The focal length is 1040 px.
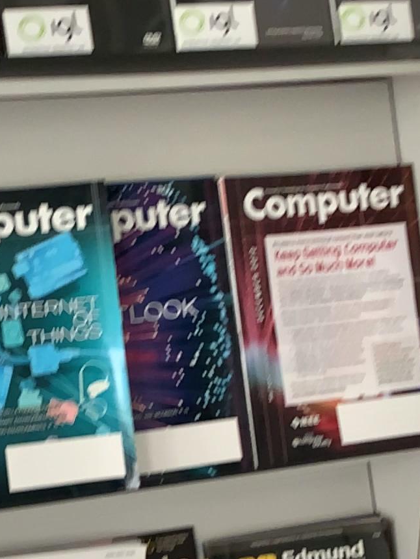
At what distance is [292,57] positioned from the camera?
2.94 ft

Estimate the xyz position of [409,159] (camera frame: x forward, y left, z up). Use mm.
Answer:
(1045, -194, 116)

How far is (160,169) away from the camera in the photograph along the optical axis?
0.98 m

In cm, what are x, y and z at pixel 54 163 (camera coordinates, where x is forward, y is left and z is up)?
(95, 14, 10)

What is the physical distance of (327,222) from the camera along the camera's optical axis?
1.01m

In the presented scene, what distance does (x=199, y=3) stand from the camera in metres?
0.85

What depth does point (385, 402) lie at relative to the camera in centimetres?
101

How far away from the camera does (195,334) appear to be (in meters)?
0.95

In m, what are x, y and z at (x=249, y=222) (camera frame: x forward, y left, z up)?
(0.98, -0.04, 0.05)

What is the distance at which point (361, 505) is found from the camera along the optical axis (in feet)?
3.80

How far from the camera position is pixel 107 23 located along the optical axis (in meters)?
0.82

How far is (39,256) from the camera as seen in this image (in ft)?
2.96
